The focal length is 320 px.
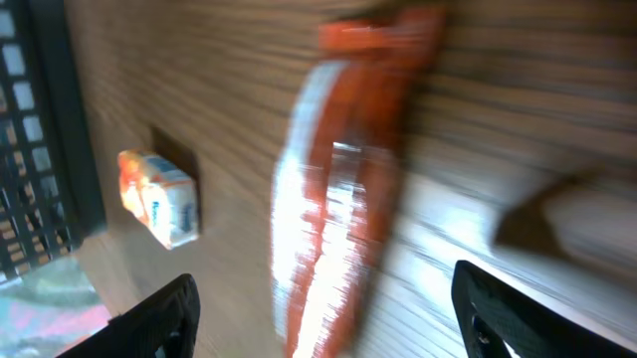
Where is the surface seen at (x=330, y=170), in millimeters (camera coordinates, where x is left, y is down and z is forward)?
(-5, -2, 111)

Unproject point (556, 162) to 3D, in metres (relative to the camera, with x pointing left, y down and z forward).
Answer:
(-0.064, -0.004, 0.085)

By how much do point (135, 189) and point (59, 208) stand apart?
0.255 metres

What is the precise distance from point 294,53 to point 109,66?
24.3 cm

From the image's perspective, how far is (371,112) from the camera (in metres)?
0.104

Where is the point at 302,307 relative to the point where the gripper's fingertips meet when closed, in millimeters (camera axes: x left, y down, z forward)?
(6, 22, 46)

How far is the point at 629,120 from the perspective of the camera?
0.074 meters

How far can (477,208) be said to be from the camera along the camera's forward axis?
4.02 inches

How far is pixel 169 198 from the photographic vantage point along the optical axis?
0.215m

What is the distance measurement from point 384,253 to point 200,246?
173mm

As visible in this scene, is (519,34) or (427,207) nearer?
(519,34)

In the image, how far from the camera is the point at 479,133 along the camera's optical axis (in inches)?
3.79

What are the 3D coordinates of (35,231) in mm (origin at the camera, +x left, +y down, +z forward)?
(339, 65, 386)

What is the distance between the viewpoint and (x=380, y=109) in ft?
0.343

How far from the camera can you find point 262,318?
0.713 feet

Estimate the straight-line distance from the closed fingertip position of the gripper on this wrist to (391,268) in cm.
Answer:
4.9

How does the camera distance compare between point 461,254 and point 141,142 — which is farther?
point 141,142

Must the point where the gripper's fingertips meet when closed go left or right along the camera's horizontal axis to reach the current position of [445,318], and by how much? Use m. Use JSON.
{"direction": "right", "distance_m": 0.033}

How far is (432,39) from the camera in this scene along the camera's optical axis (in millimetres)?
98

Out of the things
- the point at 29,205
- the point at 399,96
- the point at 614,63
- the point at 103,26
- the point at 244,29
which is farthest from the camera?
the point at 29,205

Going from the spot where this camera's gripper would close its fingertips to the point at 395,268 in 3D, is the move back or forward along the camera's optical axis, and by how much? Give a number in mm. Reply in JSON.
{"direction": "forward", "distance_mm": 35}

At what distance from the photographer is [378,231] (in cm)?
13.0

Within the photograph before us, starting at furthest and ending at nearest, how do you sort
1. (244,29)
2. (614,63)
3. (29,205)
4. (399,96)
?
1. (29,205)
2. (244,29)
3. (399,96)
4. (614,63)

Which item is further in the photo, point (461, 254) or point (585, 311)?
point (461, 254)

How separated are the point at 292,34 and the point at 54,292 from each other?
1.045 metres

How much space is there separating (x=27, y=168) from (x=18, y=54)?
0.401 ft
